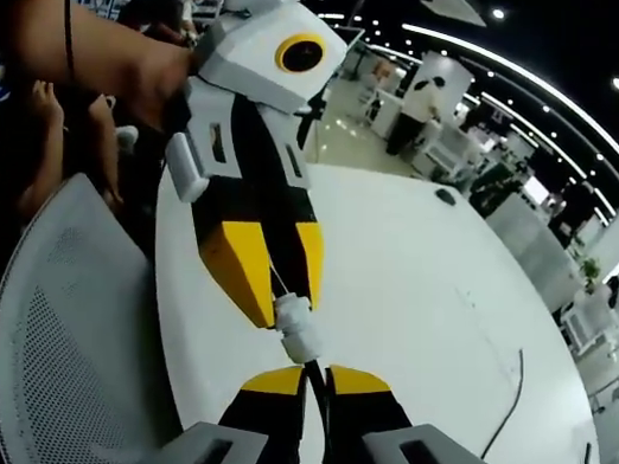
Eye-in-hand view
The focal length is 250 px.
In this picture, how far from the camera is the gland at (298, 328)? Say it as you would aloud.
eleven centimetres

Checking: how far is the spot at (192, 165) from my camera right now? Say it as you would aloud.
ten centimetres

Is the distance from the camera to the spot at (306, 432) smaller than the distance from the camera to the spot at (147, 84)? True or false?
false

Find which of the spot at (116, 227) and the spot at (454, 287) lies farther from the camera.
the spot at (454, 287)

